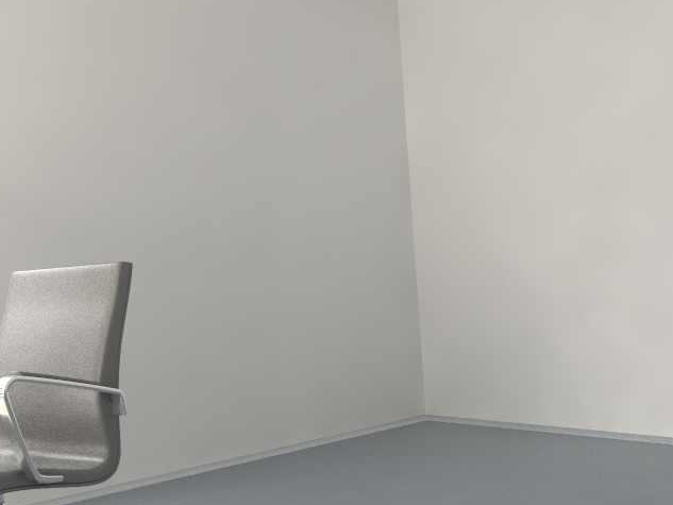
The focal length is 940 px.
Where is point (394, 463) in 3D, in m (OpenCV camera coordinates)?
(0.29, 1.04, 4.67)

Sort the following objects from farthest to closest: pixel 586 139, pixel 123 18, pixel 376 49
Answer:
pixel 376 49 > pixel 586 139 > pixel 123 18

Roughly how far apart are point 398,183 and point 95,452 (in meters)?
3.61

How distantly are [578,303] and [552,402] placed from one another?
0.58 metres

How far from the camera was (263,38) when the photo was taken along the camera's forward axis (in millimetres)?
5195

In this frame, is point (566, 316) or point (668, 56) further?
point (566, 316)

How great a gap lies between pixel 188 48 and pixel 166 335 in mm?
1477

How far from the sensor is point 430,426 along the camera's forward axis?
18.5 feet

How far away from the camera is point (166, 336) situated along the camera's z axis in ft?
15.2

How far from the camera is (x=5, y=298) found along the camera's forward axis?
4.08m

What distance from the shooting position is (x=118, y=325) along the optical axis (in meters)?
2.59

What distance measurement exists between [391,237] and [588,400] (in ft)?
4.97

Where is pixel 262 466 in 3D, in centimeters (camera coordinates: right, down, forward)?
(-38, 109, 478)

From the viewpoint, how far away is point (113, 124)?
4.51 meters

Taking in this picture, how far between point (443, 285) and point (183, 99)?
1993mm

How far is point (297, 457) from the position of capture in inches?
195

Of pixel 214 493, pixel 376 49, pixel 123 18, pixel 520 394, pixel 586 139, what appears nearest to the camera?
pixel 214 493

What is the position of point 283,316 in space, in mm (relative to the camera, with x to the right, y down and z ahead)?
(-293, 351, 5171)

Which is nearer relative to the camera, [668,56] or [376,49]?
[668,56]

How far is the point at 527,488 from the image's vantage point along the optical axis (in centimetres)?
400

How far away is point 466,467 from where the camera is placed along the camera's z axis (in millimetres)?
4478

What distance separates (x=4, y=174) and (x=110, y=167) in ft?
1.76
